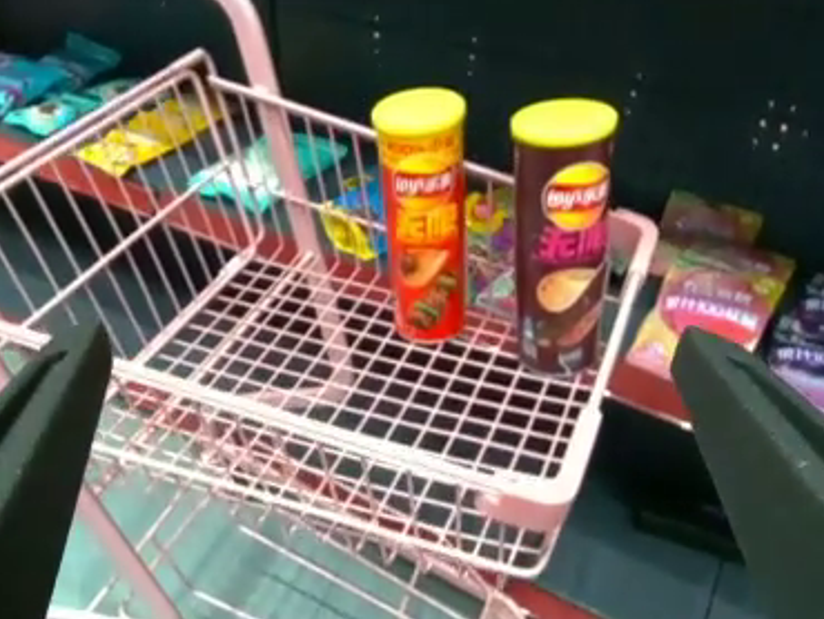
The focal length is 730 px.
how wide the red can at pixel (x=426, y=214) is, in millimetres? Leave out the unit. 62
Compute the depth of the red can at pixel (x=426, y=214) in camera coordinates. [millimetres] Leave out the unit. 570
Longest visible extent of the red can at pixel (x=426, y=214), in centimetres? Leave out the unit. 21.0
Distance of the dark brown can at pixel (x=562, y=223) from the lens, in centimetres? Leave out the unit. 50.9
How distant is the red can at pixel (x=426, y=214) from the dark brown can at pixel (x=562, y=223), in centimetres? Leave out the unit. 10.9
